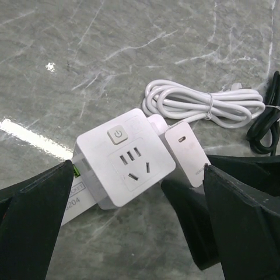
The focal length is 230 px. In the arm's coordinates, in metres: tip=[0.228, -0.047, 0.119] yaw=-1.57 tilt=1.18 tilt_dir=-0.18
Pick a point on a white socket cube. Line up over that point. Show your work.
White socket cube: at (124, 166)
Where the gripper would land: (127, 172)
Offset right in the picture ≈ -0.002 m
Offset up in the picture ≈ 0.003 m
Picture right, in the arm's axes = (cos(yaw), sin(yaw)) = (cos(-1.57), sin(-1.57)) = (0.001, -1.000)
Picture up, in the arm's axes = (-sin(yaw), cos(yaw)) = (1.000, 0.001)
Move = offset right × picture right + offset up × picture up = -0.002 × (0.001, -1.000) + 0.003 × (1.000, 0.001) = (0.003, 0.002) m
Target = tip + move = (0.228, -0.047) + (0.003, 0.002) = (0.231, -0.045) m
Distance to move = √(0.003² + 0.002²) = 0.004 m
Lined up to begin with (within 0.02 m)? 0.004 < 0.02, so yes
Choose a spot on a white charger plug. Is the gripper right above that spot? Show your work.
White charger plug: at (186, 153)
Where the gripper would land: (127, 172)
Offset right in the picture ≈ 0.054 m
Offset up in the picture ≈ 0.020 m
Picture right, in the arm's axes = (cos(yaw), sin(yaw)) = (cos(-1.57), sin(-1.57)) = (0.001, -1.000)
Picture up, in the arm's axes = (-sin(yaw), cos(yaw)) = (1.000, 0.001)
Move = offset right × picture right + offset up × picture up = 0.054 × (0.001, -1.000) + 0.020 × (1.000, 0.001) = (0.020, -0.054) m
Target = tip + move = (0.228, -0.047) + (0.020, -0.054) = (0.248, -0.101) m
Distance to move = √(0.020² + (-0.054)²) = 0.058 m
Lined up (within 0.02 m)? 0.058 ≥ 0.02, so no
